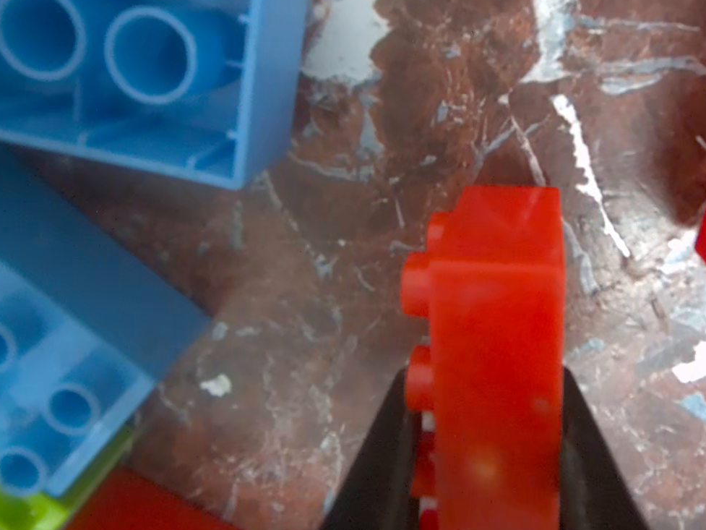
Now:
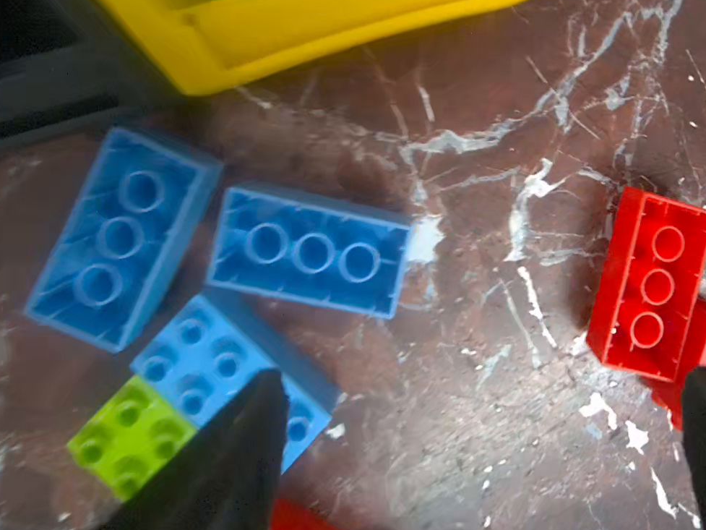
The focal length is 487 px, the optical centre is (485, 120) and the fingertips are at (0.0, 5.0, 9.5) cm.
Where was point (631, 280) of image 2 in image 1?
out of view
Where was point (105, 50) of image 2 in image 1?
out of view
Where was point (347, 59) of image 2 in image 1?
out of view
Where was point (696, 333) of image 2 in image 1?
out of view
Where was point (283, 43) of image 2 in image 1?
out of view
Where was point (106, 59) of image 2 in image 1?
out of view
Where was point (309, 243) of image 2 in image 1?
[27, 7]
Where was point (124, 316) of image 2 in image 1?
out of view
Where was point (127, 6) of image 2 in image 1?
out of view
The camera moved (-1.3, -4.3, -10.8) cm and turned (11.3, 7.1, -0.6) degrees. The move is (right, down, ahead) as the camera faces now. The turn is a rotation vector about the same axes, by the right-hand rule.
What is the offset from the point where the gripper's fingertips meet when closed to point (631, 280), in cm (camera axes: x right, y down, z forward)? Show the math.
Match in image 1: out of view, so can't triangulate
Depth ≈ 19.1 cm
Right of the camera ≈ 5.8 cm
Down from the camera ≈ 5.9 cm
From the fingertips = (right, down, depth) − fingertips = (5.8, 5.9, 19.1) − (0.0, 5.0, 9.5) = (5.8, 0.9, 9.6) cm
Is that point where the fingertips would close? no
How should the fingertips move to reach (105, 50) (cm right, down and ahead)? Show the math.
Match in image 1: out of view, so can't triangulate
Depth ≈ 13.6 cm
Right of the camera ≈ -10.6 cm
Down from the camera ≈ -1.8 cm
From the fingertips = (right, down, depth) − fingertips = (-10.6, -1.8, 13.6) − (0.0, 5.0, 9.5) = (-10.6, -6.8, 4.1) cm
Is that point where the fingertips would close? no
